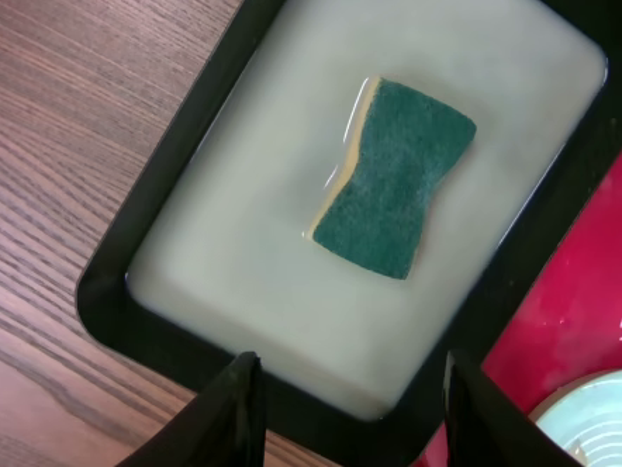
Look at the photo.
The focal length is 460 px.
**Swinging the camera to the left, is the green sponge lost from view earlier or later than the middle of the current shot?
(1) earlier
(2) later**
1

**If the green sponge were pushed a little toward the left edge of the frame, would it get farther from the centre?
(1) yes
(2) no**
2

